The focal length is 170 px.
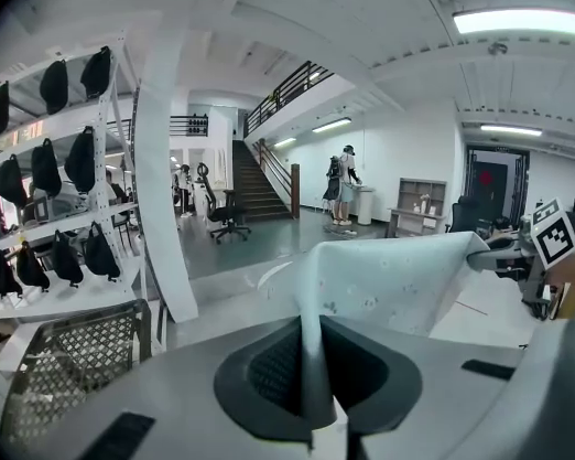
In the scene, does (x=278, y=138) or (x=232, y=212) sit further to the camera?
(x=278, y=138)

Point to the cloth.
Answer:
(382, 284)

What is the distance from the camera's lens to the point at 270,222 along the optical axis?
3500 millimetres

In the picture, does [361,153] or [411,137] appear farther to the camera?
[361,153]

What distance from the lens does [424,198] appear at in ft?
7.518

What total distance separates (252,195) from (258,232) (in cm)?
160.8

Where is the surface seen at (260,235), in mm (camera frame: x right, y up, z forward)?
(-429, -86, 2638)

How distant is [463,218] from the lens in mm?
1826

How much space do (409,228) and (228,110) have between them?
26.204ft

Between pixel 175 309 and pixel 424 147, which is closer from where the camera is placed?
pixel 175 309

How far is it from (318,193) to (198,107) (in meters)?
6.352

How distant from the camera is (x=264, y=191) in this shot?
4359 millimetres

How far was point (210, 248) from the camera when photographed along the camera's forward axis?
6.944 ft

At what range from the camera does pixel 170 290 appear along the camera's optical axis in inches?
46.14

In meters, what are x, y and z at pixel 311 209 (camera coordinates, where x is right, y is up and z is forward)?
(0.737, 0.665, 5.157)

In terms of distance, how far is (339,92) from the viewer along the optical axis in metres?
2.161

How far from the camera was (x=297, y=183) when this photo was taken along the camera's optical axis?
371.2 centimetres

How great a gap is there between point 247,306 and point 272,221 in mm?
2281
